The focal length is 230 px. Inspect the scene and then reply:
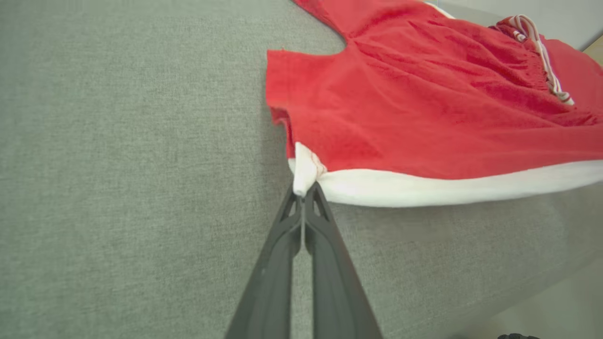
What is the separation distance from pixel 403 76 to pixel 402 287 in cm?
17.0

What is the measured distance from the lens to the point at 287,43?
207mm

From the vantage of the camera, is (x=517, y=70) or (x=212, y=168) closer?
(x=212, y=168)

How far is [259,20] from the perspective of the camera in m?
0.217

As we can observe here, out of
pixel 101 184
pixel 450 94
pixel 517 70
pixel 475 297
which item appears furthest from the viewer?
pixel 517 70

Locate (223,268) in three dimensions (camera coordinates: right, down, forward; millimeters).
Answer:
(-41, 59, 124)

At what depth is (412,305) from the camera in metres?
0.145

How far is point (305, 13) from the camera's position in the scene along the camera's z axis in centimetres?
23.9

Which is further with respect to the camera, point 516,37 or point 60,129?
point 516,37

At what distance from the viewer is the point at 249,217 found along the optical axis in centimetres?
13.4

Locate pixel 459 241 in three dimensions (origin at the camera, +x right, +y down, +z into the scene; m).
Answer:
(0.120, 0.060, 0.168)

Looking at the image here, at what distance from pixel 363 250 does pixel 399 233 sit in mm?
30

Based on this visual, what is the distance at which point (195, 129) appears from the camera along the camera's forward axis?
0.148 meters

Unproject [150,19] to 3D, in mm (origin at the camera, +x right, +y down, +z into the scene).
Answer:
(-127, -121, 189)

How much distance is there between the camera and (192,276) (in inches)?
4.70

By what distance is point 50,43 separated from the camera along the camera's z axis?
15.9cm

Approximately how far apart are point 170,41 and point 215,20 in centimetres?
4.9

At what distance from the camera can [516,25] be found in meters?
0.303

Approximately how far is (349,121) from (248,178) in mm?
83

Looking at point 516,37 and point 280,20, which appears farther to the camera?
point 516,37

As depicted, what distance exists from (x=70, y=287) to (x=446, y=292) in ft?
0.720

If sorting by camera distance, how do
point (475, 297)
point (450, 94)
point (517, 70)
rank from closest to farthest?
point (475, 297) < point (450, 94) < point (517, 70)

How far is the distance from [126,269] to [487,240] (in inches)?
9.62
